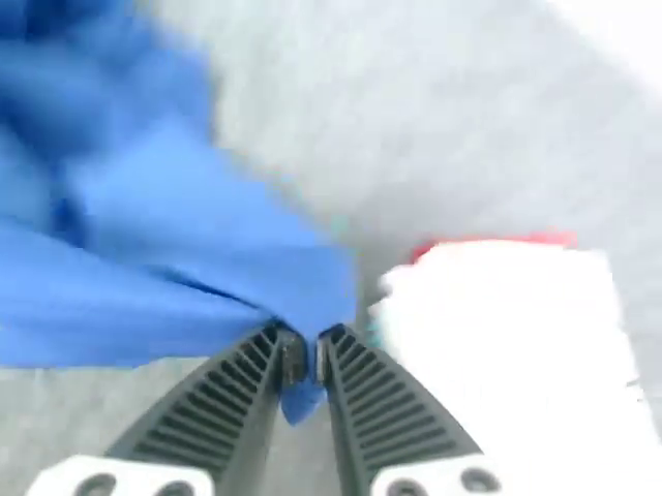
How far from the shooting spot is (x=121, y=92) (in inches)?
9.45

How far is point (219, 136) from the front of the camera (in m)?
0.281

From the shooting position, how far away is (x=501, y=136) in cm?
36.4

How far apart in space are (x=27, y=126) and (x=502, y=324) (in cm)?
25.9

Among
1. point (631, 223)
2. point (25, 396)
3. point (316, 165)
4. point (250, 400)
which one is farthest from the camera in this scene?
point (631, 223)

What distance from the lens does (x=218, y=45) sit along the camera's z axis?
0.287 m

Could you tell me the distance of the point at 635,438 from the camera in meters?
0.268

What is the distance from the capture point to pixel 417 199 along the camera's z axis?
1.076ft

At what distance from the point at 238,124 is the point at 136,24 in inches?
2.89

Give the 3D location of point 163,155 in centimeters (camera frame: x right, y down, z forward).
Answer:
(-8.9, -4.7, 23.5)

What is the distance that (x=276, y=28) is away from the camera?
0.995ft

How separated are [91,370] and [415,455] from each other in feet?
0.694

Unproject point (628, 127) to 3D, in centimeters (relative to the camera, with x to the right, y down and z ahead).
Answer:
(25.8, -10.9, 42.1)

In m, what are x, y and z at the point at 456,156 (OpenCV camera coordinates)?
(0.085, -0.068, 0.346)

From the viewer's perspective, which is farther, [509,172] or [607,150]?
[607,150]

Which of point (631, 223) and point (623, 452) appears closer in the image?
point (623, 452)

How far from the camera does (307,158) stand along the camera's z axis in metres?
0.301

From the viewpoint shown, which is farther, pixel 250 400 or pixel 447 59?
pixel 447 59

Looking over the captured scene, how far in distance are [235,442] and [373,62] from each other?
298 millimetres

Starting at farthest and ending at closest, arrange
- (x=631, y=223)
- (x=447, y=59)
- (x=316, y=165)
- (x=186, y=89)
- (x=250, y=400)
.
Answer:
(x=631, y=223)
(x=447, y=59)
(x=316, y=165)
(x=186, y=89)
(x=250, y=400)

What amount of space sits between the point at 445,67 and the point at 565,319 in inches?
7.86

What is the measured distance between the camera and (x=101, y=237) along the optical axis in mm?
226

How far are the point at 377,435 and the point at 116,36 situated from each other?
0.248 meters
